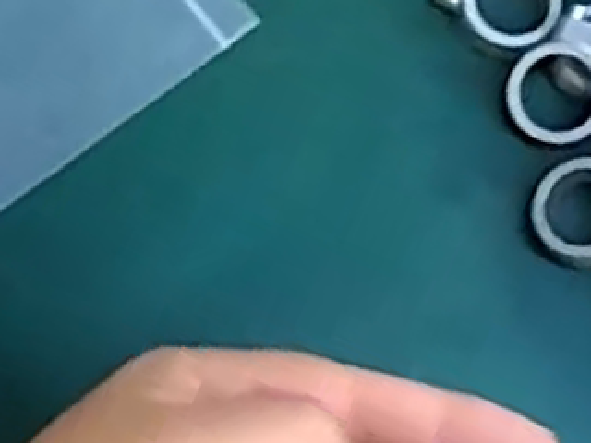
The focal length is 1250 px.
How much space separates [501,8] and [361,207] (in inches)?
2.55

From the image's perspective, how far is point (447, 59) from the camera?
0.33m

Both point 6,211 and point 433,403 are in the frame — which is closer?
point 433,403

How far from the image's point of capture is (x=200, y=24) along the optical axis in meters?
0.33

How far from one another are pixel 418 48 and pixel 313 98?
31mm

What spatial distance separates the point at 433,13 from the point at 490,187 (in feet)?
0.17

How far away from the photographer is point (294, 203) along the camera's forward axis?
0.32m

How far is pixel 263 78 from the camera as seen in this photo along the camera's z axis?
0.33 m

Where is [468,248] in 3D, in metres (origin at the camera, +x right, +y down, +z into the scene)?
(0.043, 0.007, 0.319)

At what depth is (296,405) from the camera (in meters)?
0.24

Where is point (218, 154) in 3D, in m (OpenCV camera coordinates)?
(-0.020, -0.017, 0.324)

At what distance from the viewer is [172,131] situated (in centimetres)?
32.5

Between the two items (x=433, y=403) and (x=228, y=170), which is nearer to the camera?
(x=433, y=403)

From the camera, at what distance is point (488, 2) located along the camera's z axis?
13.03 inches

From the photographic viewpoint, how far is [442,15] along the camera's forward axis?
13.20 inches

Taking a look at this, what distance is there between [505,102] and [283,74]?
5.8cm

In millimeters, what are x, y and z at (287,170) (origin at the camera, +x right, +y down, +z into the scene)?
(-2, -13, 324)

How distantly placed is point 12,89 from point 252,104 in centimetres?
6.3

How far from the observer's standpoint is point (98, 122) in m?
0.33

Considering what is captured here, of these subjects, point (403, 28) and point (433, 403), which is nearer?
point (433, 403)

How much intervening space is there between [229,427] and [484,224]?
112mm
